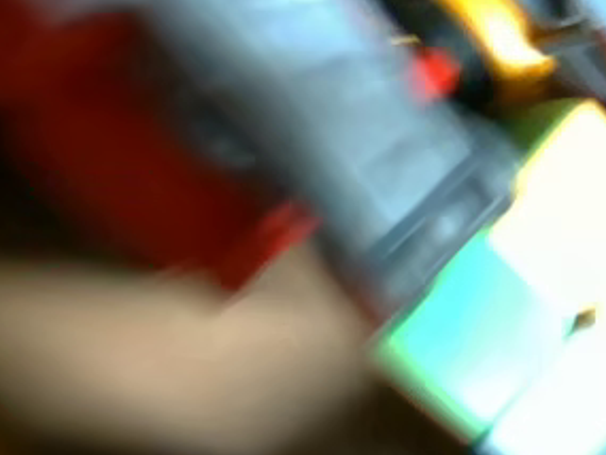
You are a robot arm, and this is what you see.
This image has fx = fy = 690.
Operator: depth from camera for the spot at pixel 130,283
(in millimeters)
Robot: 141 millimeters
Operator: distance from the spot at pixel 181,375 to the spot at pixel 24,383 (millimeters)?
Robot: 32 millimeters
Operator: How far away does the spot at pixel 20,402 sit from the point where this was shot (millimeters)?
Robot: 141 millimeters
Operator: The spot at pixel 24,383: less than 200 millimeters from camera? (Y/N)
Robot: Y
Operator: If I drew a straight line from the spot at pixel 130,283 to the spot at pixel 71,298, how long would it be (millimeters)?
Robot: 13 millimeters
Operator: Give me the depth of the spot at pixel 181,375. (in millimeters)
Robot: 145 millimeters
